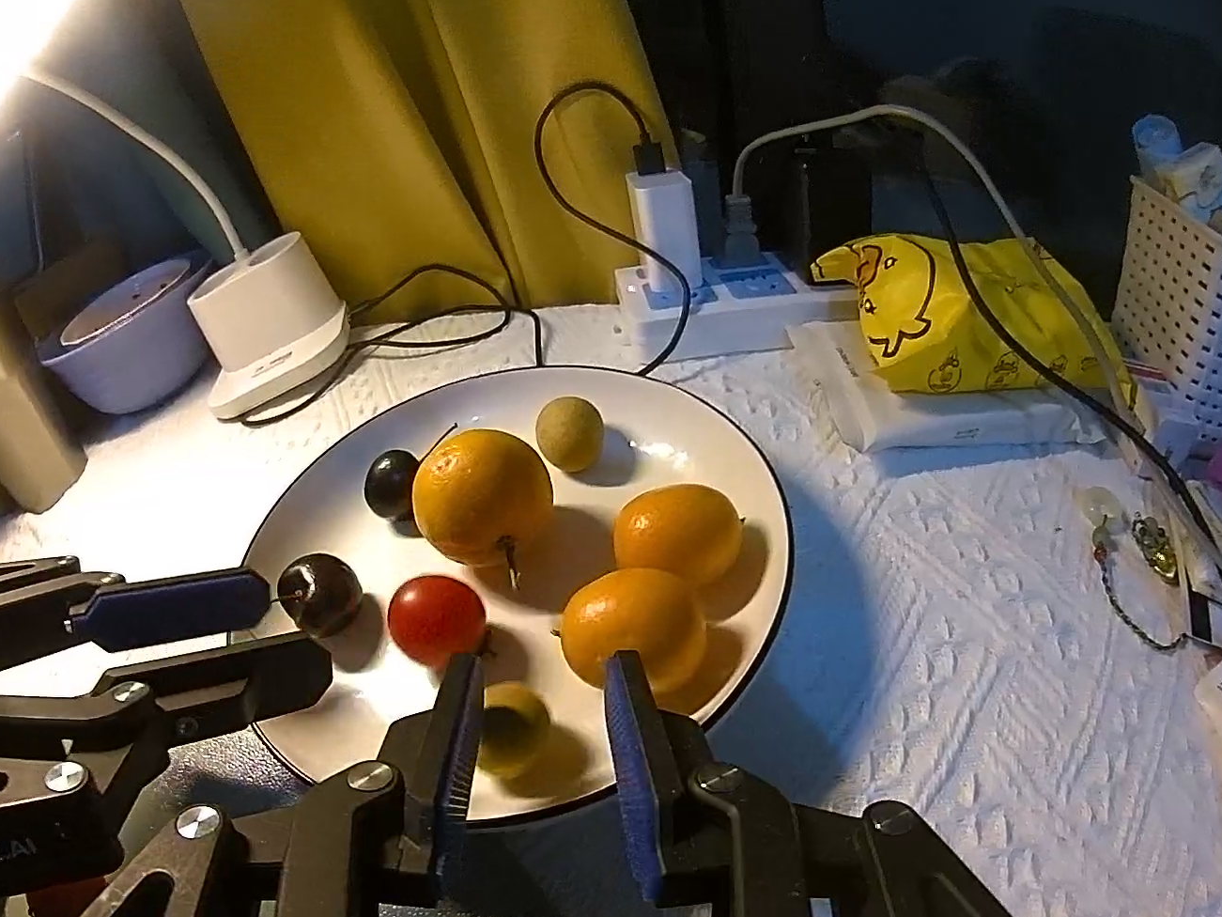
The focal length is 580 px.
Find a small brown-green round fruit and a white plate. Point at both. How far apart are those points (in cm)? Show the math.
Small brown-green round fruit: pixel (568, 428), depth ≈ 20.5 cm
White plate: pixel (668, 433), depth ≈ 20.4 cm
Gap across the image ≈ 3.6 cm
Depth gap = 20.5 - 20.4 = 0.1 cm
Straight-line distance = √(gap across the image² + depth gap²) = √(3.6² + 0.1²) = 3.6 cm
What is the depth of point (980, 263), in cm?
17.3
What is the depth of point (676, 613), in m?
0.134
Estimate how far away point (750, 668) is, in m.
0.122
